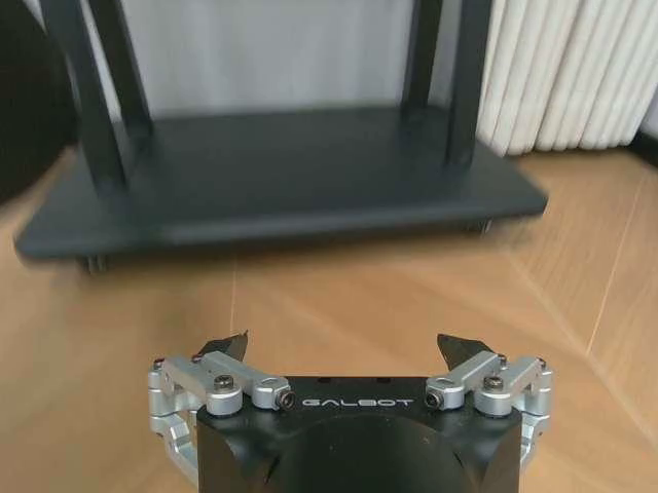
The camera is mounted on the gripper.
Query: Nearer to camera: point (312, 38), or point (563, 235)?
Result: Point (563, 235)
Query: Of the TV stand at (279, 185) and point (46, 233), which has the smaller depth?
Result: Point (46, 233)
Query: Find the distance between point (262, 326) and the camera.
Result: Around 19.0 inches
